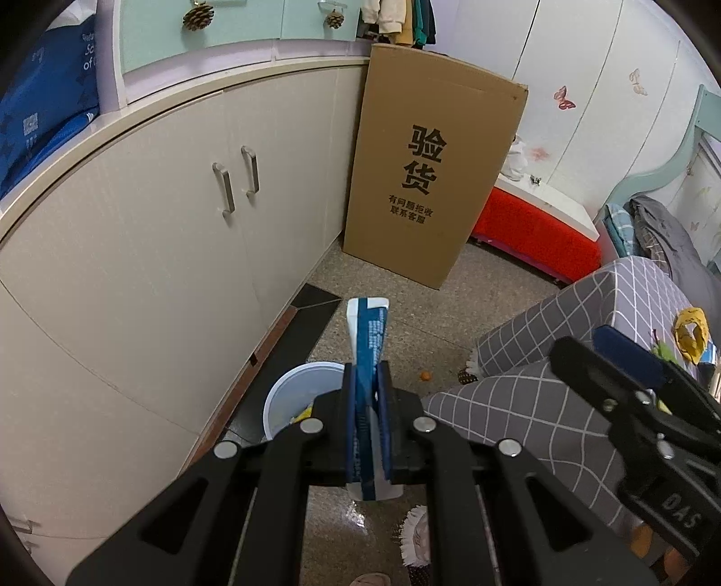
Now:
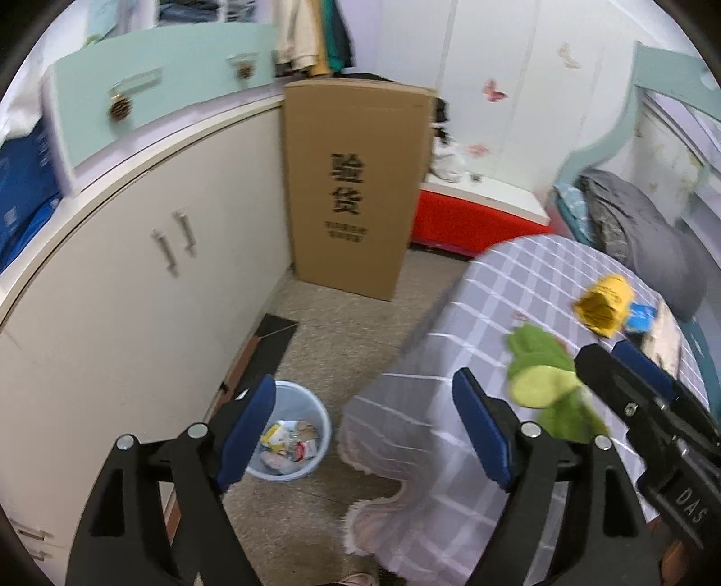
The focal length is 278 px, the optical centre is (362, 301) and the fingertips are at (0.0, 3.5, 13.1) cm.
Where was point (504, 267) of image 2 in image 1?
[632, 283]
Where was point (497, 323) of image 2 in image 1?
[643, 339]
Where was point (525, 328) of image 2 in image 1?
[659, 347]
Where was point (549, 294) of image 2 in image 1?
[660, 316]
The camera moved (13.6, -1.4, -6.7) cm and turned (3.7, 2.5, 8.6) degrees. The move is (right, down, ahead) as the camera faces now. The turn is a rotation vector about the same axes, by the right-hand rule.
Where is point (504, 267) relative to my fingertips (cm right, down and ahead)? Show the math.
Match in image 1: (632, 283)
Lens distortion: too large to triangulate
Estimated depth ≈ 29.0 cm
Right of the camera ≈ 16.4 cm
Down from the camera ≈ -3.8 cm
Offset = (right, down, depth) - fingertips = (16.4, -3.8, 29.0) - (0.0, 3.5, 13.1) = (16.4, -7.3, 15.9) cm
If I closed now, would that point be between the fingertips? no
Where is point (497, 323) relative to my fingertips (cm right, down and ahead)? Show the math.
Match in image 1: (643, 339)
Lens distortion: too large to triangulate
Estimated depth ≈ 23.4 cm
Right of the camera ≈ 12.5 cm
Down from the camera ≈ 2.1 cm
Offset = (right, down, depth) - fingertips = (12.5, 2.1, 23.4) - (0.0, 3.5, 13.1) = (12.5, -1.4, 10.3) cm
If I closed now, would that point be between the fingertips? no
